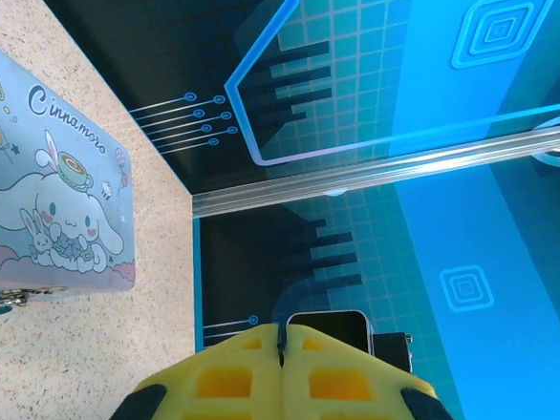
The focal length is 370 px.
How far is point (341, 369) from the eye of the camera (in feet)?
0.227

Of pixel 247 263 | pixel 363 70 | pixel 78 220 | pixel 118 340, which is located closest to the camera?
pixel 78 220

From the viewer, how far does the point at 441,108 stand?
653mm

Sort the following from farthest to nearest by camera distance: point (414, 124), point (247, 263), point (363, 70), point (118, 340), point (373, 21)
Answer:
point (247, 263)
point (414, 124)
point (363, 70)
point (373, 21)
point (118, 340)

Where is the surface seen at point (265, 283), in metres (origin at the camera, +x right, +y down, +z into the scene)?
(-0.029, 0.142, 0.723)

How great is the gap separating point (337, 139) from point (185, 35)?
33.3cm

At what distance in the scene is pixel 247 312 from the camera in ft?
2.308

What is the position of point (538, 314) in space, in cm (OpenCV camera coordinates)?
(42.8, 17.3, 61.3)

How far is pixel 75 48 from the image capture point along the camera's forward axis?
421 millimetres

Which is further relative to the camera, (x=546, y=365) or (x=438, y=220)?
(x=438, y=220)

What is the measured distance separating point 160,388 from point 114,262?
0.247 metres

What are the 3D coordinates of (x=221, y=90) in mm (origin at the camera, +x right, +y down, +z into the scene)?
(-89, -181, 559)

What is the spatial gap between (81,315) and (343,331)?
276mm

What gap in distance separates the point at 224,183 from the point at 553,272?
627mm

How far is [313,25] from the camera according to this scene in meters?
0.482

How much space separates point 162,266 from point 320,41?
0.392 meters

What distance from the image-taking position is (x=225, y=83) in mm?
549

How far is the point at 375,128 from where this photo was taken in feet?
2.234

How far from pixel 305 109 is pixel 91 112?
32.7 cm

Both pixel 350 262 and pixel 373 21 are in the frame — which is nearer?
pixel 373 21

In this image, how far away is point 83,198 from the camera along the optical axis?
0.258 m

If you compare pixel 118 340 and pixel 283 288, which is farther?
pixel 283 288

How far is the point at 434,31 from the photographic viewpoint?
512 millimetres
